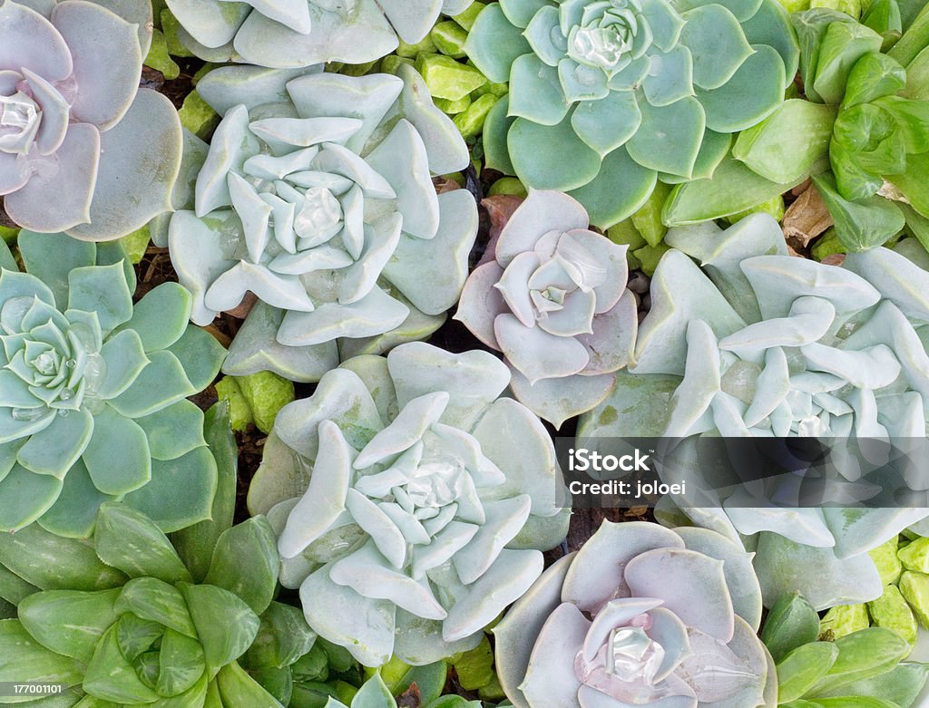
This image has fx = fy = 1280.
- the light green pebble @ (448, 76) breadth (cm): 1.3
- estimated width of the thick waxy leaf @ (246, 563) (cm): 2.1
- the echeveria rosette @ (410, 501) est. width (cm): 9.9
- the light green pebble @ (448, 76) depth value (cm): 42.3
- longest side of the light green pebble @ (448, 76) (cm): 2.2
